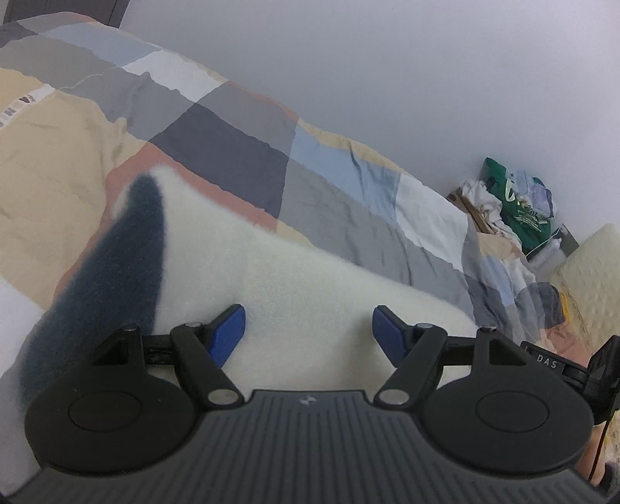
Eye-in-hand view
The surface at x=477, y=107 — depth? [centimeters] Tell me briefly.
96 cm.

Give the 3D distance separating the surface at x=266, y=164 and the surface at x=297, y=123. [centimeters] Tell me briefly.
They're about 23 cm apart.

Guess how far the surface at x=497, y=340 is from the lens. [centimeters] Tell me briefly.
Depth: 8 cm.

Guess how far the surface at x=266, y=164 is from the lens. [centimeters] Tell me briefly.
Around 41 cm.

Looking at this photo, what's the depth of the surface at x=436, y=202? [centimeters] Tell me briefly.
I'd estimate 56 cm.

